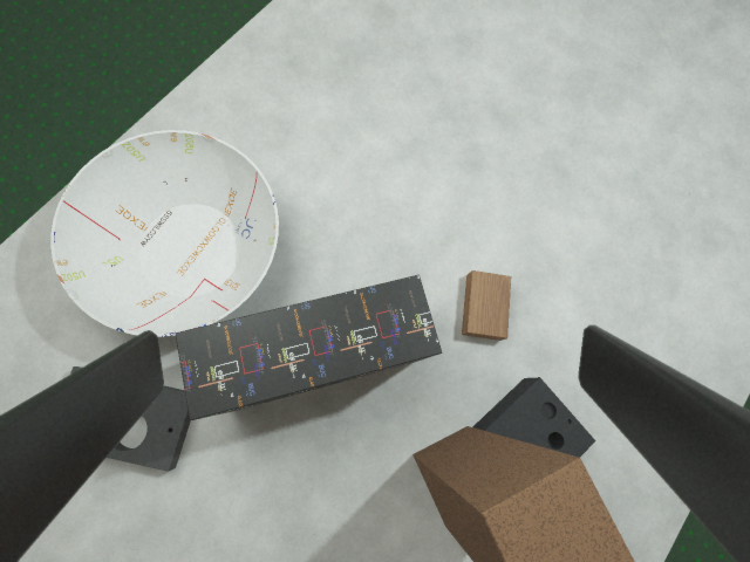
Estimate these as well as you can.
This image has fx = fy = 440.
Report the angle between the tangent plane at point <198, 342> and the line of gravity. around 90 deg
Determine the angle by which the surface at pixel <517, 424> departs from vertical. around 90 deg
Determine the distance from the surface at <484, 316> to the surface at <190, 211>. around 35 cm
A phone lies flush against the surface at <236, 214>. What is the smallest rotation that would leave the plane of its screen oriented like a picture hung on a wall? around 43 deg
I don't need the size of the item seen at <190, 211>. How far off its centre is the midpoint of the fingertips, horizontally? around 22 cm
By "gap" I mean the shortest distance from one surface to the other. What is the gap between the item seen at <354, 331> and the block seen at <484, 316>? around 6 cm
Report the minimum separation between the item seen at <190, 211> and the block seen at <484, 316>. around 21 cm
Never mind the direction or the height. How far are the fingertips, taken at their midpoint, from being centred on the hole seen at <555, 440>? around 22 cm
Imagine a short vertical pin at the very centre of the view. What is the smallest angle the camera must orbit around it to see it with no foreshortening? around 75 deg
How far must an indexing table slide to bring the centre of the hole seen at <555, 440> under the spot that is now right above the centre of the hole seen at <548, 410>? around 3 cm
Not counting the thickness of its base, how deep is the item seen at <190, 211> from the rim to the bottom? around 7 cm
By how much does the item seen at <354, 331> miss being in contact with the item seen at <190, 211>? around 1 cm
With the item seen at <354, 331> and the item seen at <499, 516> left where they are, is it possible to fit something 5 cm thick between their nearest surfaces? yes
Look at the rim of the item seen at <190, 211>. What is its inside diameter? around 20 cm
